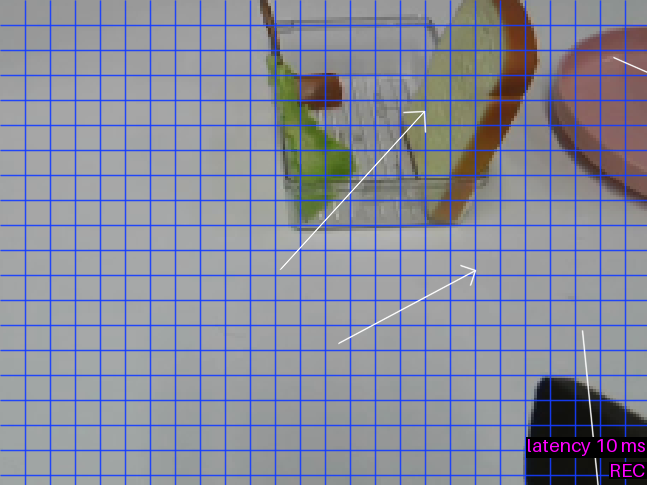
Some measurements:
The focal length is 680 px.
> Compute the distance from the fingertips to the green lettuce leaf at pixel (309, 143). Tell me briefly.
About 40.0 centimetres straight-line.
